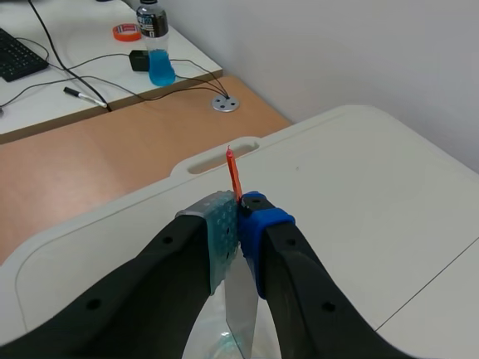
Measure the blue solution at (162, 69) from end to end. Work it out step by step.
True size ≈ 9.0 cm
Edge pixels: (161, 49), (163, 85)
Apparent size = √((163 − 161)² + (85 − 49)²) = 36 px
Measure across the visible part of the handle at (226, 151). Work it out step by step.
True size ≈ 13.2 cm
Edge pixels: (171, 175), (259, 138)
Apparent size = √((259 − 171)² + (175 − 138)²) = 95 px
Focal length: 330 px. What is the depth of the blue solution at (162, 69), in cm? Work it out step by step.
Depth = focal length × true size / apparent size = 330 × 9.0 / 36 = 82.5 cm
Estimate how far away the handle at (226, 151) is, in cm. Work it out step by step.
Depth = focal length × true size / apparent size = 330 × 13.2 / 95 = 45.9 cm
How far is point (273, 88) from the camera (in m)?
0.83
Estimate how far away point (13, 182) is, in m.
0.64
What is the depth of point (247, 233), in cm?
11.5
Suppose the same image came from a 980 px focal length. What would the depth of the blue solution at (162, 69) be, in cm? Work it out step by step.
Depth = focal length × true size / apparent size = 980 × 9.0 / 36 = 245.0 cm
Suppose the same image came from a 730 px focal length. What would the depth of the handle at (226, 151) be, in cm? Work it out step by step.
Depth = focal length × true size / apparent size = 730 × 13.2 / 95 = 101.4 cm
